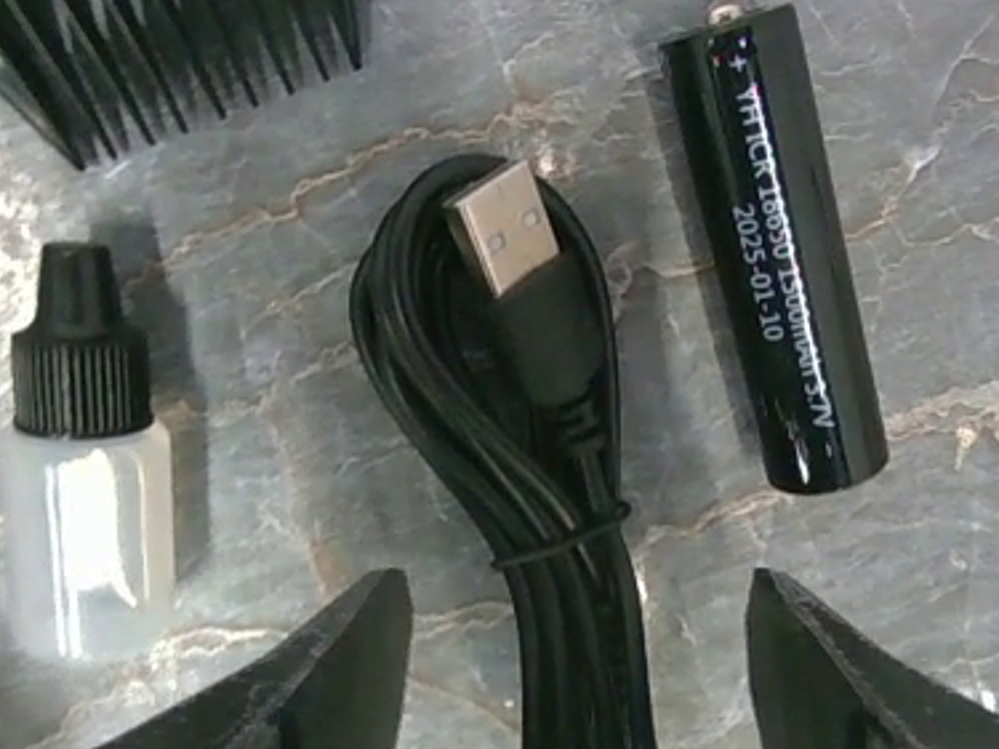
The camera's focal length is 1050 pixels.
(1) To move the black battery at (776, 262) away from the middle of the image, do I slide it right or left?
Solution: Right
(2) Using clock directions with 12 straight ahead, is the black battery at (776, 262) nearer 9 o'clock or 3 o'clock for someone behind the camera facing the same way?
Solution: 3 o'clock
